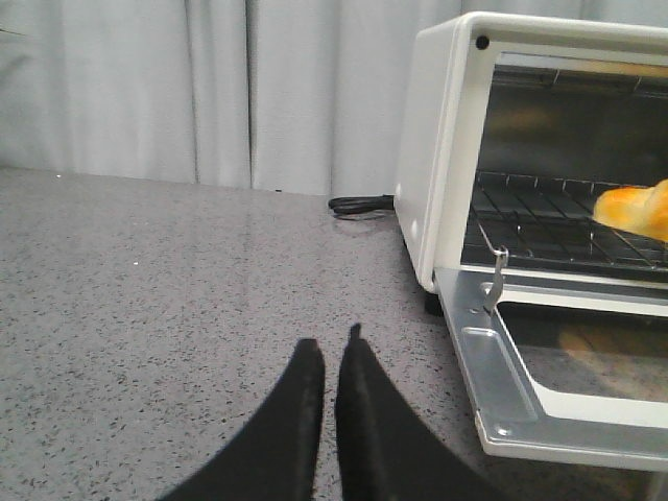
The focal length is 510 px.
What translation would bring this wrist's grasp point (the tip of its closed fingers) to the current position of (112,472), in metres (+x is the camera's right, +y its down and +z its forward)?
(-0.095, 0.071, 0.107)

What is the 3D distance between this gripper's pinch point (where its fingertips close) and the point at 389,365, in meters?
0.203

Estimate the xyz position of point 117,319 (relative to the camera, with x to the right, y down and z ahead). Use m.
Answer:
(-0.143, 0.059, 0.341)

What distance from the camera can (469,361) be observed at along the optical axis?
0.254 meters

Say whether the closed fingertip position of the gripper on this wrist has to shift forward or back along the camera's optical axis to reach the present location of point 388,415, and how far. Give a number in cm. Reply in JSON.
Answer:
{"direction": "back", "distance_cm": 3.6}

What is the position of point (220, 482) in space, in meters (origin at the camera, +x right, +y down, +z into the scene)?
(-0.014, 0.030, 0.062)

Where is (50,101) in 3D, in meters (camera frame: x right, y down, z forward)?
(-0.364, -0.164, 0.666)

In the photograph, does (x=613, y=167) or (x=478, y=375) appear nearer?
(x=478, y=375)

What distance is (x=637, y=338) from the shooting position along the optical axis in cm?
36.3

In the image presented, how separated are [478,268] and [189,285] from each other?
0.215 m

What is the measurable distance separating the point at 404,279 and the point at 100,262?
0.252 metres

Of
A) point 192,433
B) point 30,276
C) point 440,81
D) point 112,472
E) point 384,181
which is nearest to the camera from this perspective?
point 112,472

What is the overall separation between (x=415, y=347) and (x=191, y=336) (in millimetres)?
144

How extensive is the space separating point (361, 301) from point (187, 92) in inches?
15.89

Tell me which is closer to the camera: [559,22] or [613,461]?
[613,461]

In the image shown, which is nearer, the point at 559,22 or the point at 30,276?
the point at 559,22

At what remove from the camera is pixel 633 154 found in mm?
466

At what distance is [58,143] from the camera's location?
68.3 centimetres

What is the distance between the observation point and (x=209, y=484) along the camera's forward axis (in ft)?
0.200

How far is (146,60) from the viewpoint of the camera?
64.1 centimetres

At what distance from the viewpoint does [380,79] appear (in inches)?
25.51

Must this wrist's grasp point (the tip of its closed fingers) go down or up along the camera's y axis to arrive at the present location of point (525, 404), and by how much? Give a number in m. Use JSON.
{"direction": "down", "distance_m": 0.044}

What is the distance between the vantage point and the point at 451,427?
0.264m

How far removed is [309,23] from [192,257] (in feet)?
1.088

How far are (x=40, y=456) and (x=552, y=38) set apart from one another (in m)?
0.335

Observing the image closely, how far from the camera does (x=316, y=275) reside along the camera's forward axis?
43.1 centimetres

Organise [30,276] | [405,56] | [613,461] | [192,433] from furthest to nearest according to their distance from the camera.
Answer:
[405,56], [30,276], [192,433], [613,461]
